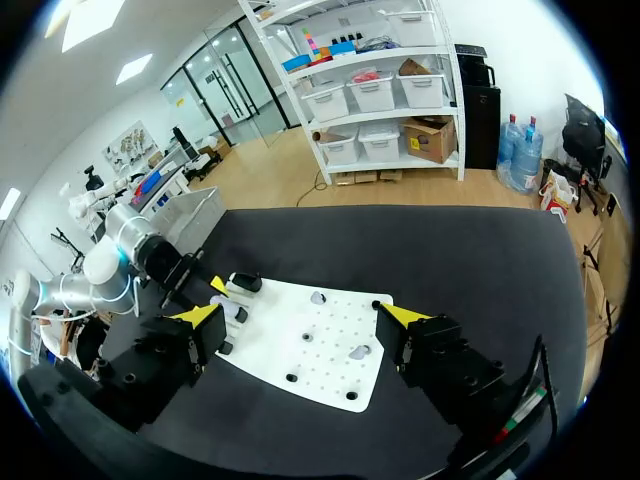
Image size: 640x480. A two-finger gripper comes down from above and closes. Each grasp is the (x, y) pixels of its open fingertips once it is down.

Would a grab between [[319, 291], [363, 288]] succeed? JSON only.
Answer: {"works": false, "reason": "slips"}

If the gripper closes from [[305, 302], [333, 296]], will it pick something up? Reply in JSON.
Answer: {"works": true}

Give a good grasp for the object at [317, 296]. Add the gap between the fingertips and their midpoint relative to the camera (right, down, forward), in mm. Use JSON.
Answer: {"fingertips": [[319, 317], [322, 284]], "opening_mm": 50, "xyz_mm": [18, 94, 287]}

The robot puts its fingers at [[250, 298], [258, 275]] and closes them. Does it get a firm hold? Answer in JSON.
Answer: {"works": true}

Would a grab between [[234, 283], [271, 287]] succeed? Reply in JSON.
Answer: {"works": false, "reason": "blocked"}

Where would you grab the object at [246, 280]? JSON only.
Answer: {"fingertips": [[253, 298], [263, 276]]}

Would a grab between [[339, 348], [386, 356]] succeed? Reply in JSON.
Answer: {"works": false, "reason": "slips"}

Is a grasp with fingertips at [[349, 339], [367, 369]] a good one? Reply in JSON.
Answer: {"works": true}

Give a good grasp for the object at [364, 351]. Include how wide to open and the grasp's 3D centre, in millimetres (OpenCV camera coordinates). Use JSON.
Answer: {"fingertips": [[353, 342], [369, 364]], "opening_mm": 36, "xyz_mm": [64, 144, 218]}

